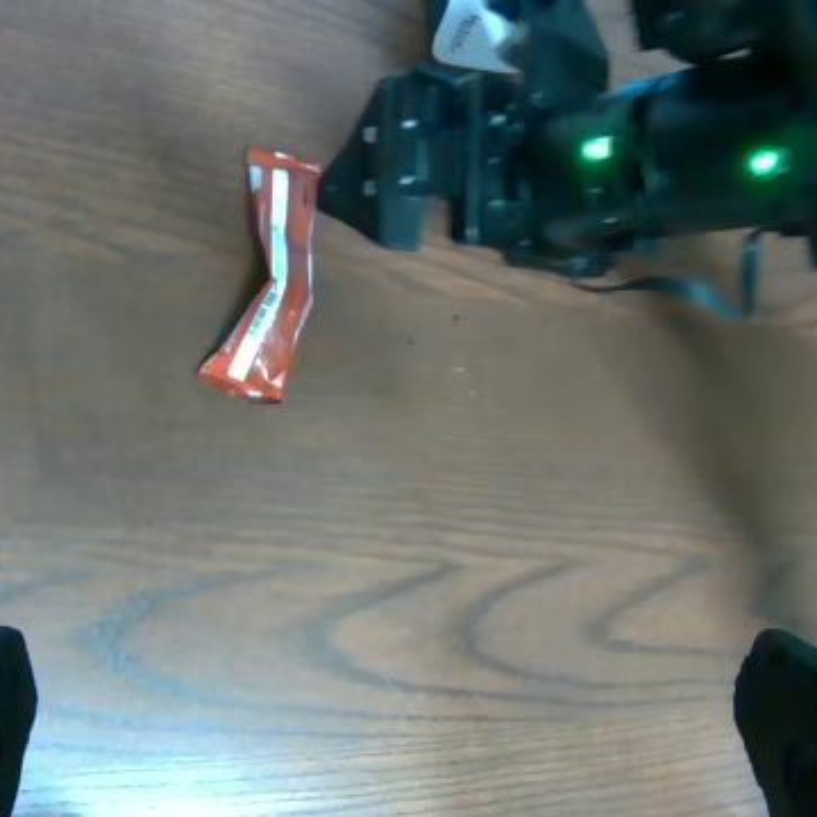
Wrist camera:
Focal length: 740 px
> To grab the orange packet near column 250, row 364, do I steer left or right?
Confirmed: left.
> Along the approach direction, how far must the gripper still advance to reach the orange packet near column 250, row 364, in millimetres? A rough figure will do.
328 mm.
